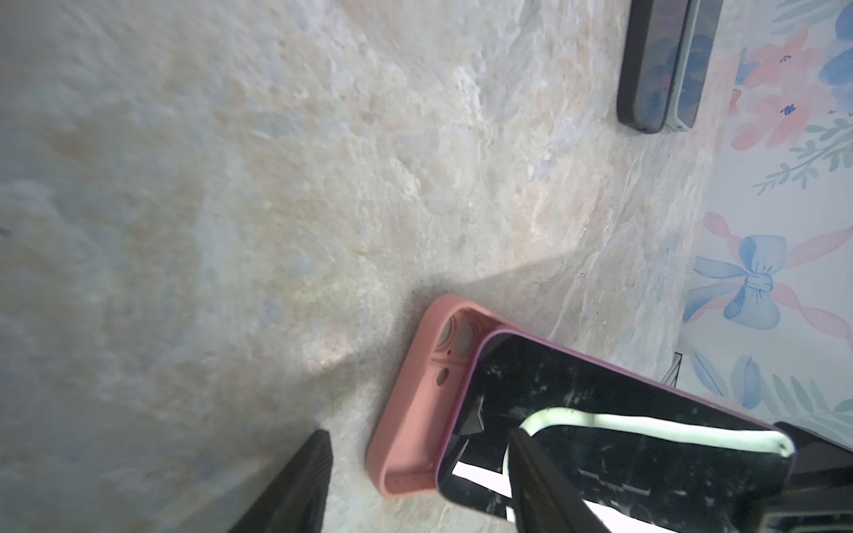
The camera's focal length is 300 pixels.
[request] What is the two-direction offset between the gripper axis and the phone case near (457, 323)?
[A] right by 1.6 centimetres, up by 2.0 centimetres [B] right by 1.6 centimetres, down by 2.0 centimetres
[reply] [A]
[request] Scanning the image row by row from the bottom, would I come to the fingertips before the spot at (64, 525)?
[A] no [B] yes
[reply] [A]
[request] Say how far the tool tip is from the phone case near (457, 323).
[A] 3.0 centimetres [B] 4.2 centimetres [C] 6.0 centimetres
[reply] [B]
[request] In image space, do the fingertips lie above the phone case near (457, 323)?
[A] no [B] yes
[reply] [A]
